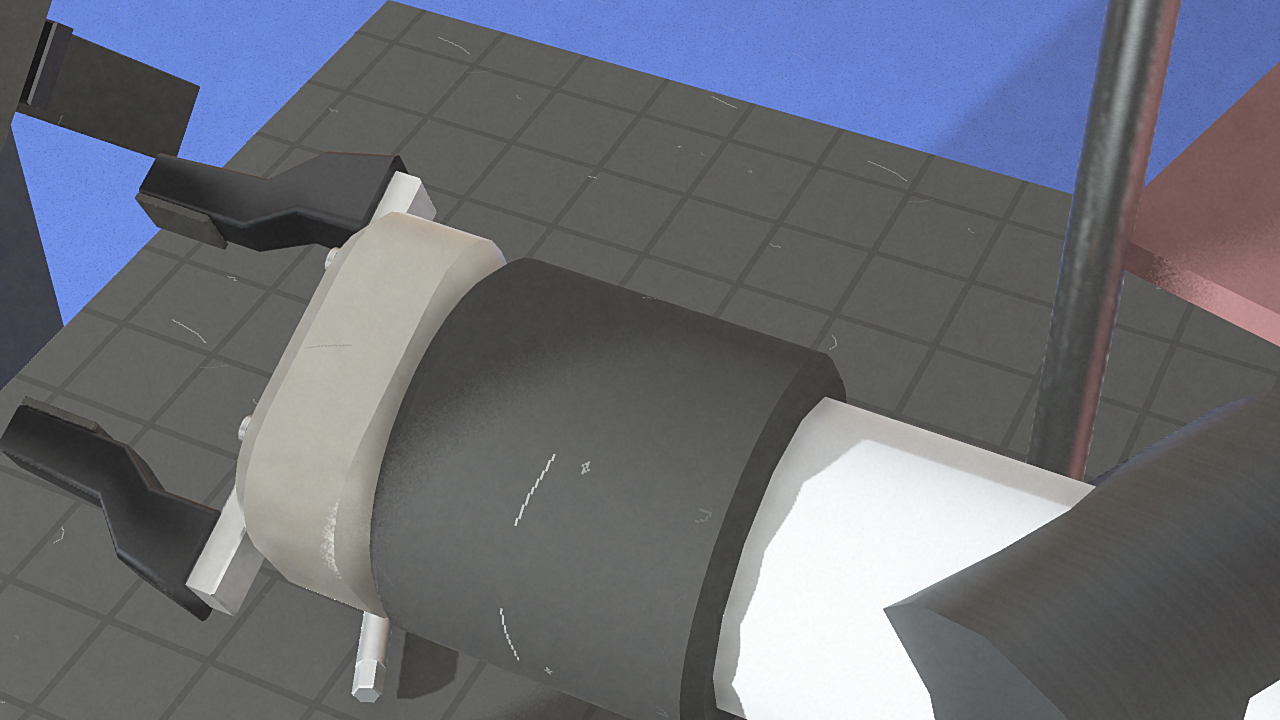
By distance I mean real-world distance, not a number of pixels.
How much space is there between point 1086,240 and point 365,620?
1.056ft

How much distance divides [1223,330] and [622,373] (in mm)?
477

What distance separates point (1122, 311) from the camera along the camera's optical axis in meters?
0.780

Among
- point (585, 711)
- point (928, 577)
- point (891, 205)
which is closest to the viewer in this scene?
point (928, 577)

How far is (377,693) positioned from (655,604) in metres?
0.323

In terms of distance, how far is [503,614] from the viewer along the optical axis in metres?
0.350

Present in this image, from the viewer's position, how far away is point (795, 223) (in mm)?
817

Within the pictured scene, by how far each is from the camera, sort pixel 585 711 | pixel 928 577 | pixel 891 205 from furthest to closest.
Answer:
pixel 891 205, pixel 585 711, pixel 928 577

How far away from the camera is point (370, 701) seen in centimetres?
64.5

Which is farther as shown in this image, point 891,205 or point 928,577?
point 891,205

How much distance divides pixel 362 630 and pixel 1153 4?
36.8cm

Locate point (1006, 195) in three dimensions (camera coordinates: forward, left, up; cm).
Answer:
(82.8, -14.3, 6.4)

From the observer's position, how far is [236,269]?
799mm

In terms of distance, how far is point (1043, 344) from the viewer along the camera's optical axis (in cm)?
76.8

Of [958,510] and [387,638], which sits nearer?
[958,510]

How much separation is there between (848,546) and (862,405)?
41.3 cm

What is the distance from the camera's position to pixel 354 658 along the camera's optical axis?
0.666m

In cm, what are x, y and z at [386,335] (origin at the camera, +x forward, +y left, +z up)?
(36.1, 4.3, 0.4)

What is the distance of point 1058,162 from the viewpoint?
2.261 metres

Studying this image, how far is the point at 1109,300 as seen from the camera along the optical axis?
0.418 m

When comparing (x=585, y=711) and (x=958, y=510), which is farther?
(x=585, y=711)

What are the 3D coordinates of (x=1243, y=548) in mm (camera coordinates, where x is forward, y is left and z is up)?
(321, -91, -28)

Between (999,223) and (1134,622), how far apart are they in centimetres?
51.8
